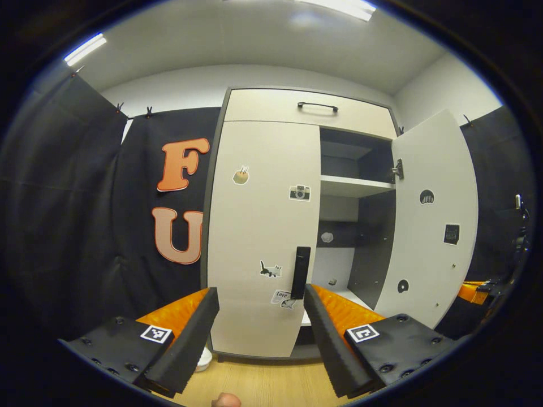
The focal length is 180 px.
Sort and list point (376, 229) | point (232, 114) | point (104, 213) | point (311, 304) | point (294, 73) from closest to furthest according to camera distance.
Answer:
point (311, 304), point (232, 114), point (376, 229), point (104, 213), point (294, 73)

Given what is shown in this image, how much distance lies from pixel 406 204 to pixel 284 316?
1.498 ft

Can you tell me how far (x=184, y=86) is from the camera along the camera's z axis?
4.720 ft

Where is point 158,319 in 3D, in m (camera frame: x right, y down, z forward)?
(-0.069, 0.082, 0.073)

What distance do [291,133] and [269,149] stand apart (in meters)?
0.079

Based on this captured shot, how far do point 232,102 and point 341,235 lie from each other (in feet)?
2.244

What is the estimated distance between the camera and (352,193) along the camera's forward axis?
59.4 cm

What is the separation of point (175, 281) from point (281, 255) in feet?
2.587

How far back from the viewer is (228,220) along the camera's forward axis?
407mm

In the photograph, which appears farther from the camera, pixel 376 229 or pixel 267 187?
pixel 376 229

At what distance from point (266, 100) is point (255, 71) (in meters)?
1.754

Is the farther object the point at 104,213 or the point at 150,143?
the point at 150,143

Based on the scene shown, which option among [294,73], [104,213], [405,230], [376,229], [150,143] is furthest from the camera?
[294,73]

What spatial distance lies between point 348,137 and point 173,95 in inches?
76.06

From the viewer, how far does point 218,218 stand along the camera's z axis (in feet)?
1.338

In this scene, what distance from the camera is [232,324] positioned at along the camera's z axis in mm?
383

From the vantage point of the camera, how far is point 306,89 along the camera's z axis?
1.534 ft

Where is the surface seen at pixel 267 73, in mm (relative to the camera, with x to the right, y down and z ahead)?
(-13, -1683, 1549)

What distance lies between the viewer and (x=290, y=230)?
0.401 m

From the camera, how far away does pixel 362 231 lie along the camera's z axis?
641 mm

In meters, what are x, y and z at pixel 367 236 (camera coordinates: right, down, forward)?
(0.361, 0.136, 0.600)

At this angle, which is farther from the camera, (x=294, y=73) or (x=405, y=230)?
(x=294, y=73)

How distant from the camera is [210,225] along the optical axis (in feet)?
1.334
